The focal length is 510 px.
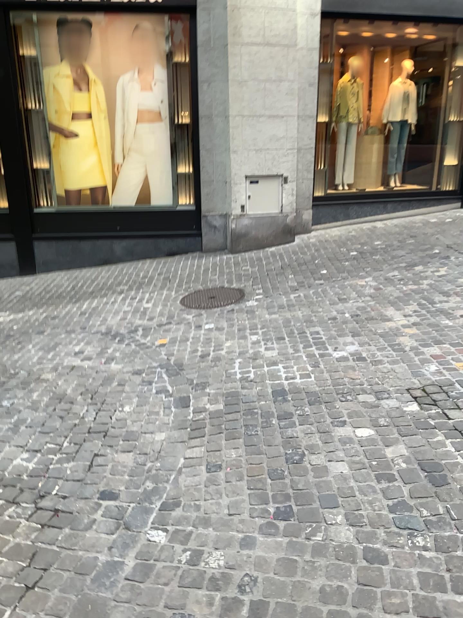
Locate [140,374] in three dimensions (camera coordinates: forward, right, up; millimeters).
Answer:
(3746, -662, -525)

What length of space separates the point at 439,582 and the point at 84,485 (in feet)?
5.16

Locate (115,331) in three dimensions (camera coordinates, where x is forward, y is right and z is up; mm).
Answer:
(4742, -1062, -264)

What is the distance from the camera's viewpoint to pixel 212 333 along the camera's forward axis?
14.7 ft

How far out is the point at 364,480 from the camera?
234cm

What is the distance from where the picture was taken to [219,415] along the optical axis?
308cm

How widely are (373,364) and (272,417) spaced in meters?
0.94

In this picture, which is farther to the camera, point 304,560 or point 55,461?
point 55,461

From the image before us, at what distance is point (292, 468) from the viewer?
2480 mm

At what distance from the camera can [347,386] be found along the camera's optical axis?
10.6ft

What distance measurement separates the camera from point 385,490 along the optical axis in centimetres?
227

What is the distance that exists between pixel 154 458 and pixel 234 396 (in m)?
0.79

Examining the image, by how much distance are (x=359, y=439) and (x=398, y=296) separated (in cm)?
250

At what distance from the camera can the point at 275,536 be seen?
206 cm

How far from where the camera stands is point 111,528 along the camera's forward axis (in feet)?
7.09

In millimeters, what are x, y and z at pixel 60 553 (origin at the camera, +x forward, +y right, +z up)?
(2029, -674, -991)

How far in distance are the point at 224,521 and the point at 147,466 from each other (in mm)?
593

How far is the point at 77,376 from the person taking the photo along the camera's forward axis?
372 centimetres

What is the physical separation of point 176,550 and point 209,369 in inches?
70.5
